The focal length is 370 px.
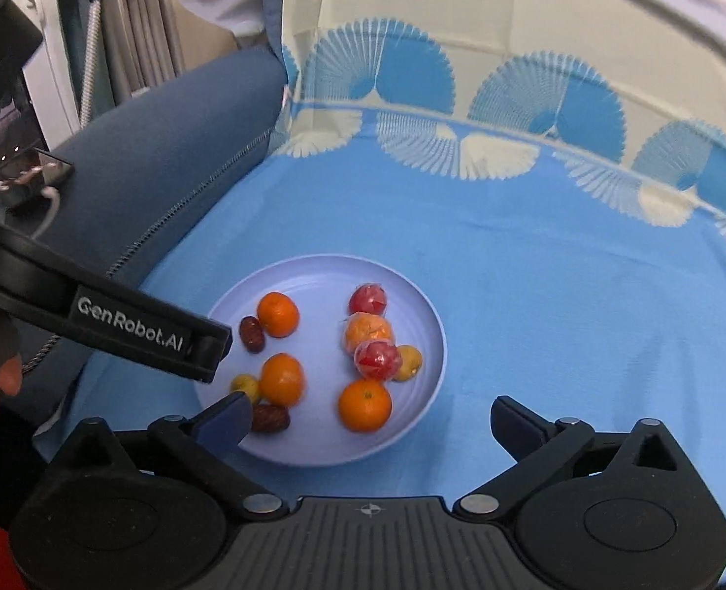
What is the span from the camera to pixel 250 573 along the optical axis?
3.9 centimetres

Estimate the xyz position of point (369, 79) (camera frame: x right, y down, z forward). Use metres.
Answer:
(0.009, -0.362, 0.543)

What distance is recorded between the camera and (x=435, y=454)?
0.233 metres

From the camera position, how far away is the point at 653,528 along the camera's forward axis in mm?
37

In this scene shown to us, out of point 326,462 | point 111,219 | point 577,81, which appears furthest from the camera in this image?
point 577,81

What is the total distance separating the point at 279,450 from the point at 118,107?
1.618 ft

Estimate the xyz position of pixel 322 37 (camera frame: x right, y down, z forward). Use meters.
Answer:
(-0.070, -0.435, 0.509)

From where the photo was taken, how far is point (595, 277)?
13.52 inches

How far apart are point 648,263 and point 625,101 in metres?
0.297

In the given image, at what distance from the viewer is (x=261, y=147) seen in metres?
0.545

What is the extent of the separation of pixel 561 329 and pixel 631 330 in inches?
3.28

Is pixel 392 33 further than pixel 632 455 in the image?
Yes

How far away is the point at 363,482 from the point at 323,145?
0.511 meters

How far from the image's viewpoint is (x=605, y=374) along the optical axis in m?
0.263

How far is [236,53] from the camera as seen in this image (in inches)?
21.63

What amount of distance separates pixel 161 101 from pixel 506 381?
20.41 inches

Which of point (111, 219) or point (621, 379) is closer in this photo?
point (621, 379)

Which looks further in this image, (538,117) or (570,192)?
(538,117)

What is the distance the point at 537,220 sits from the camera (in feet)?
1.346

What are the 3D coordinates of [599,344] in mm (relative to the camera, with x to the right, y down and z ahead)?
(216, 43, 286)

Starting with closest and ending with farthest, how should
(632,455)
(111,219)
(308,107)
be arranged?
1. (632,455)
2. (111,219)
3. (308,107)

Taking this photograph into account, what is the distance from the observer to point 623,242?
1.250 ft

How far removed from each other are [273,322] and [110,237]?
204 mm
